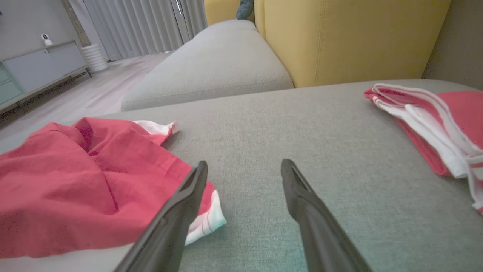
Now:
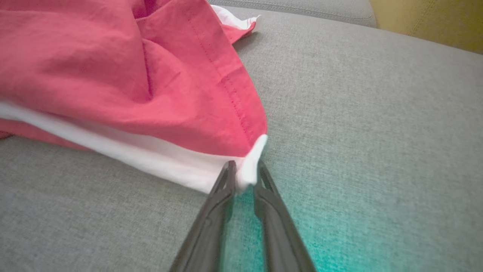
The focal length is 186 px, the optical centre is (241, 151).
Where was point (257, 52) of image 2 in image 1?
[176, 151]
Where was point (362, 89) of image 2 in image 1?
[256, 158]
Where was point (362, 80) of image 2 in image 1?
[256, 150]
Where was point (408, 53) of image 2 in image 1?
[296, 111]
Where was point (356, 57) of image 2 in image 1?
[253, 130]
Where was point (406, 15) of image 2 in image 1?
[306, 68]
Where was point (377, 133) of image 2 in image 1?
[267, 195]
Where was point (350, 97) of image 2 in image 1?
[246, 169]
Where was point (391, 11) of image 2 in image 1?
[296, 67]
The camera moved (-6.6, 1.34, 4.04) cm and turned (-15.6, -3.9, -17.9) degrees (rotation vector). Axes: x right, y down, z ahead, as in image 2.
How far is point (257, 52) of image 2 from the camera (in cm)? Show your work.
Match in image 1: (176, 151)
Lens distortion: small
With the camera's turn undone = (176, 151) rotated by (15.6, 3.9, 17.9) degrees = (198, 81)
Parallax in x = 198 - 257 = -59 px
Pixels from centre = 198 - 241 = -43 px
Depth = (focal length * move right - pixels from centre * move ahead) / parallax = (186 * (-6.6) - (-43) * 4.04) / (-59) = (-1227.6 - (-173.72)) / (-59) = -1053.88 / (-59) = 17.9 cm
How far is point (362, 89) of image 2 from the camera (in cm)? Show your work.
Match in image 1: (256, 158)
Lens distortion: small
With the camera's turn undone = (256, 158) rotated by (15.6, 3.9, 17.9) degrees = (274, 114)
Parallax in x = 274 - 362 = -88 px
Pixels from centre = 274 - 241 = 33 px
Depth = (focal length * move right - pixels from centre * move ahead) / parallax = (186 * (-6.6) - 33 * 4.04) / (-88) = (-1227.6 - 133.32) / (-88) = -1360.92 / (-88) = 15.5 cm
